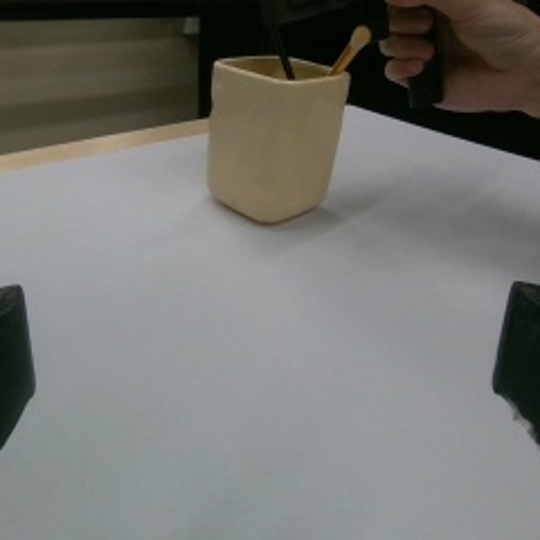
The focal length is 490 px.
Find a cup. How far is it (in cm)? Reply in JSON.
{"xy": [268, 138], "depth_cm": 33.9}
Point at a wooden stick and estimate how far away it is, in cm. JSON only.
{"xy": [352, 48], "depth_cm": 32.9}
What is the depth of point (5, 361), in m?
0.081
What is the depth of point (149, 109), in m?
1.774
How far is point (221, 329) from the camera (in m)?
0.273
